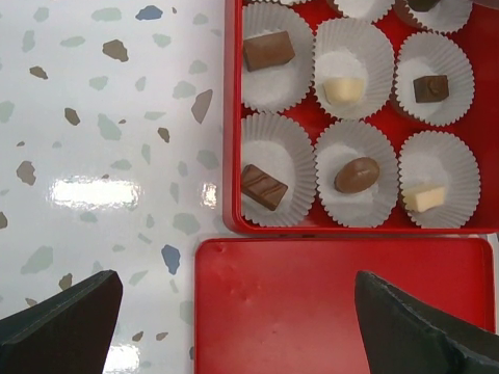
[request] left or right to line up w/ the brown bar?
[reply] right
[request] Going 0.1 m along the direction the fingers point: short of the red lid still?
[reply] No
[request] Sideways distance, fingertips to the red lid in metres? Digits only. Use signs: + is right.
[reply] +0.069
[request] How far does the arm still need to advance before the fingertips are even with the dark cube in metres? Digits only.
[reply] 0.210
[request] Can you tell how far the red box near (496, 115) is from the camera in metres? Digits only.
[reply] 0.298
